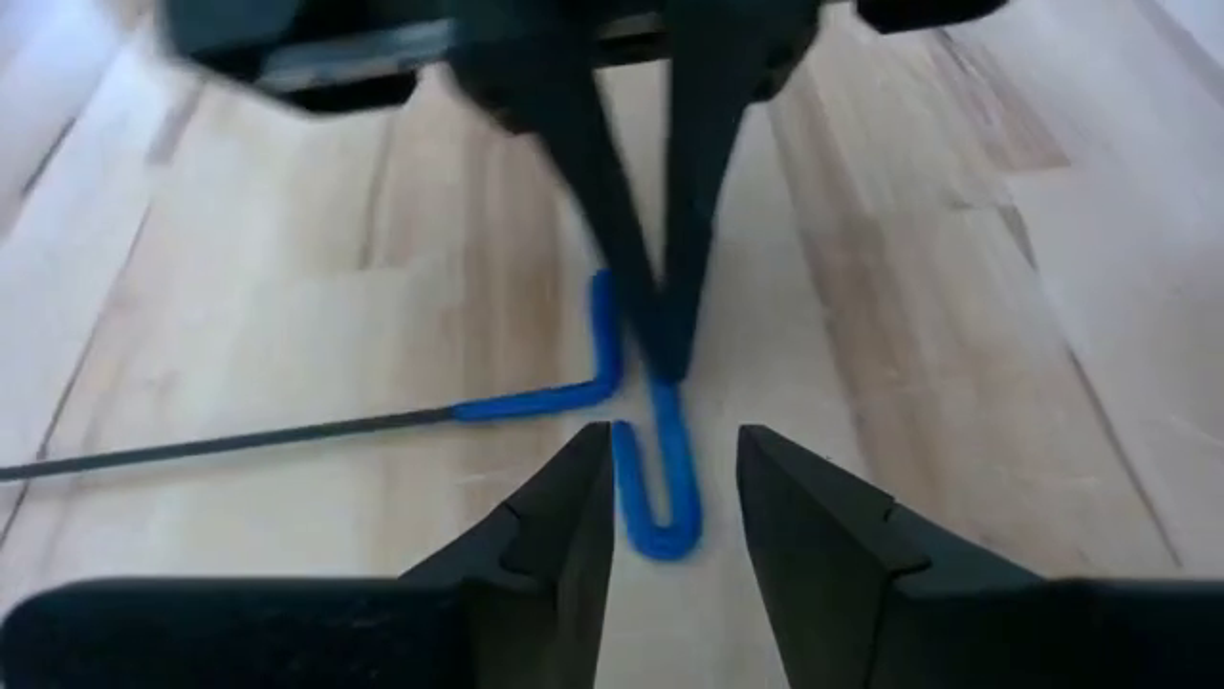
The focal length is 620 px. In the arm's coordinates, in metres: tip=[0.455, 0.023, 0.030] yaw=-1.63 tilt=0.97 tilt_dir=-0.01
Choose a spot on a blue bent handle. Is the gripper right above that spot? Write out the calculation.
Blue bent handle: pixel (666, 540)
Where the gripper would land: (677, 516)
Gap right in the picture ≈ -0.003 m
Gap up in the picture ≈ -0.005 m
Picture right, in the arm's axes = (cos(yaw), sin(yaw)) = (cos(-1.63), sin(-1.63)) = (-0.059, -0.998)
Picture up, in the arm's axes = (-sin(yaw), cos(yaw)) = (0.998, -0.059)
Move = gap right × picture right + gap up × picture up = -0.003 × (-0.059, -0.998) + (-0.005) × (0.998, -0.059) = (-0.005, 0.003) m
Target = tip + move = (0.455, 0.023) + (-0.005, 0.003) = (0.450, 0.026) m
Distance to move = √((-0.005)² + 0.003²) = 0.006 m
Lined up (within 0.02 m)? 0.006 < 0.02, so yes
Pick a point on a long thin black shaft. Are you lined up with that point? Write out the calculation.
Long thin black shaft: pixel (211, 446)
Where the gripper would land: (677, 516)
Gap right in the picture ≈ -0.113 m
Gap up in the picture ≈ 0.019 m
Picture right, in the arm's axes = (cos(yaw), sin(yaw)) = (cos(-1.63), sin(-1.63)) = (-0.059, -0.998)
Picture up, in the arm's axes = (-sin(yaw), cos(yaw)) = (0.998, -0.059)
Move = gap right × picture right + gap up × picture up = -0.113 × (-0.059, -0.998) + 0.019 × (0.998, -0.059) = (0.026, 0.112) m
Target = tip + move = (0.455, 0.023) + (0.026, 0.112) = (0.481, 0.135) m
Distance to move = √(0.026² + 0.112²) = 0.115 m
Lined up (within 0.02 m)? 0.115 ≥ 0.02, so no
